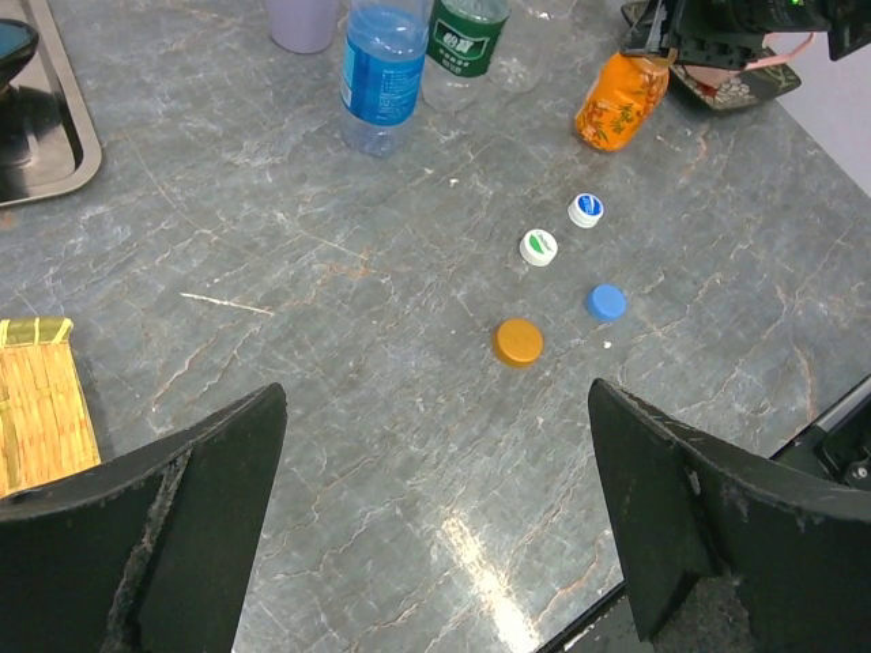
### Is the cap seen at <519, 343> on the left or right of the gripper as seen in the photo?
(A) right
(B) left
(A) right

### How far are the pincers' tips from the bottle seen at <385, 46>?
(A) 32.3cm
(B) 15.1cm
(A) 32.3cm

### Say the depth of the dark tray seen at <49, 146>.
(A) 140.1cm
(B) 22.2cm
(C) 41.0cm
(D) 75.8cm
(C) 41.0cm

